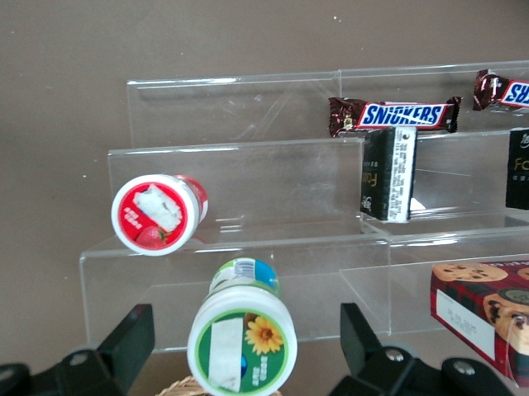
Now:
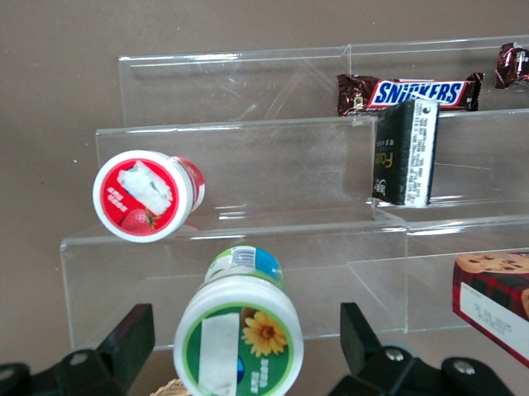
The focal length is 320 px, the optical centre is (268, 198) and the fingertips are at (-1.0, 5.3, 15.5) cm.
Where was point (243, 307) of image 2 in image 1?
[246, 313]
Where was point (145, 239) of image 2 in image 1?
[157, 253]
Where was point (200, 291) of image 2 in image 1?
[209, 299]
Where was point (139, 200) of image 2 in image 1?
[152, 218]
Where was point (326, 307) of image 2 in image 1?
[317, 312]
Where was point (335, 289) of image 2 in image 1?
[326, 296]
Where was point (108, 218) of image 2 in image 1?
[125, 234]
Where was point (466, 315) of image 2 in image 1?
[441, 318]
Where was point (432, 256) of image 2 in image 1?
[414, 265]
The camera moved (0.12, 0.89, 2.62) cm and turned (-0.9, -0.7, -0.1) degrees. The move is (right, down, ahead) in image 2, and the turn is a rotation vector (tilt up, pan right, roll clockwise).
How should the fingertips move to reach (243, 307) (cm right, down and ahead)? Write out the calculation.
In image 1: (246, 313)
Lens distortion: small
Corrected for the turn = (246, 313) rotated by (0.9, 0.7, 0.1) degrees = (250, 307)
Disparity in x = 250 − 243 = 7 px, too small to triangulate
Estimated depth ≈ 13.1 cm
Right of the camera = (x − centre x) × depth ÷ focal length = (243 − 268) × 13.1 ÷ 320 = -1.0 cm
Down from the camera = (y − centre y) × depth ÷ focal length = (307 − 198) × 13.1 ÷ 320 = 4.5 cm
From the fingertips = (right, down, depth) − fingertips = (-1.0, 4.5, 13.1) − (-1.0, 5.3, 15.5) = (0.0, -0.8, -2.4) cm
Between the fingers? maybe
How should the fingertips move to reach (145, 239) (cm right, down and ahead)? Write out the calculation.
In image 1: (157, 253)
Lens distortion: small
Corrected for the turn = (157, 253) rotated by (0.9, 0.7, 0.1) degrees = (162, 247)
Disparity in x = 162 − 145 = 17 px
Pixels from centre = 162 − 268 = -106 px
Depth = (focal length × move right − pixels from centre × move ahead) ÷ disparity = (320 × 0.12 − (-106) × 2.62) ÷ 17 = (38.4 − (-277.72)) ÷ 17 = 316.12 ÷ 17 = 18.6 cm
Right of the camera = (x − centre x) × depth ÷ focal length = (145 − 268) × 18.6 ÷ 320 = -7.1 cm
Down from the camera = (y − centre y) × depth ÷ focal length = (239 − 198) × 18.6 ÷ 320 = 2.4 cm
From the fingertips = (right, down, depth) − fingertips = (-7.1, 2.4, 18.6) − (-1.0, 5.3, 15.5) = (-6.1, -2.9, 3.1) cm
Between the fingers? no
